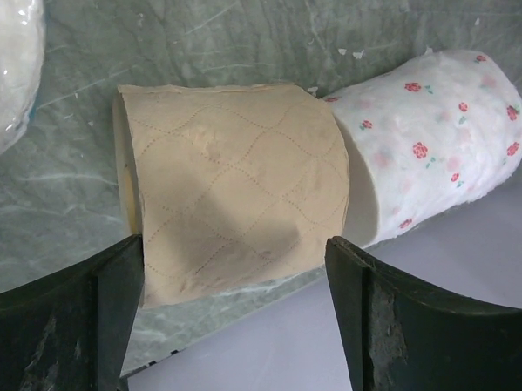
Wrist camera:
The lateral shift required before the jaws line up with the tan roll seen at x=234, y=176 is 0.3 centimetres left.
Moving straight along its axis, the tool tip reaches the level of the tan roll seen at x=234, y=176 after 2.1 centimetres.
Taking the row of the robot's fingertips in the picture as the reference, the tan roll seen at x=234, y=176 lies above it.
